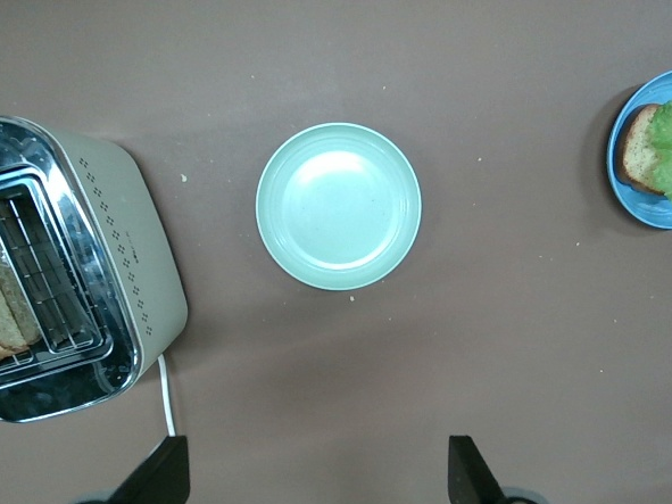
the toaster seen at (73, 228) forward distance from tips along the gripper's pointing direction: 19.7 centimetres
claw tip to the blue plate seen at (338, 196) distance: 40.9 centimetres
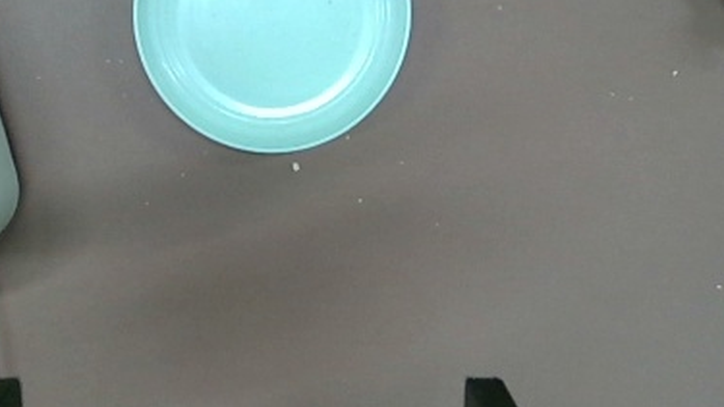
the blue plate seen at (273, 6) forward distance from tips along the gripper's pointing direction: 39.5 centimetres
